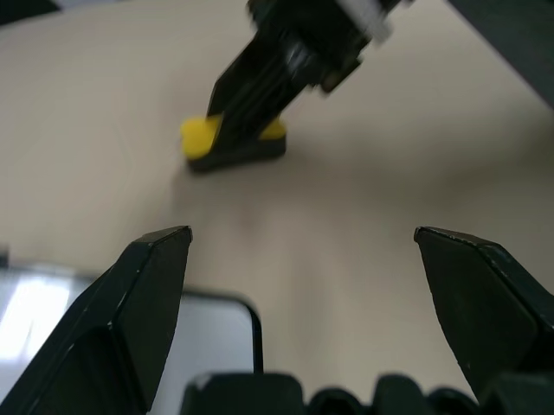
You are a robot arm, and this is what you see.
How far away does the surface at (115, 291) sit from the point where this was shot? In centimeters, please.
6.3 centimeters.
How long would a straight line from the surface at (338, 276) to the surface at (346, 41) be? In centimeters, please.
12.0 centimeters.
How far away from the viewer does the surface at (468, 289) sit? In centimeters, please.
7.6 centimeters.
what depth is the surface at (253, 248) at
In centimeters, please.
20.0 centimeters.
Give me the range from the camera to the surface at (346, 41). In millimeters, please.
166 millimeters.
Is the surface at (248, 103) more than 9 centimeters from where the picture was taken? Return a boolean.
True
